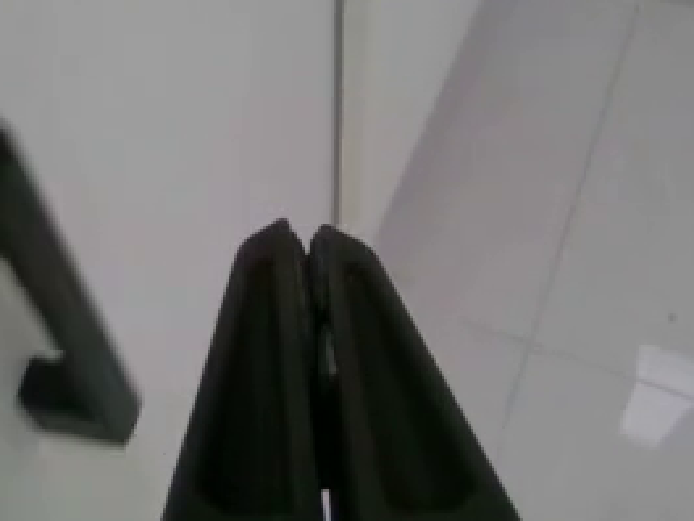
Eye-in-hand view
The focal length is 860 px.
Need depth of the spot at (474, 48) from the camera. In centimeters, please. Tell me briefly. The spot at (474, 48) lies at roughly 107.1 cm from the camera.
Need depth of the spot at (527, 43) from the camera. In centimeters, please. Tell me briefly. The spot at (527, 43) lies at roughly 107.9 cm from the camera.
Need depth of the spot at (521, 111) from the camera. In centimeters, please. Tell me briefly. The spot at (521, 111) lies at roughly 101.9 cm from the camera.
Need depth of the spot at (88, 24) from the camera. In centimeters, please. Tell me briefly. The spot at (88, 24) lies at roughly 18.8 cm from the camera.
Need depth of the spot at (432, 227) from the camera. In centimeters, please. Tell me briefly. The spot at (432, 227) lies at roughly 92.6 cm from the camera.
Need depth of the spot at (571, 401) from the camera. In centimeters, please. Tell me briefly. The spot at (571, 401) lies at roughly 82.7 cm from the camera.
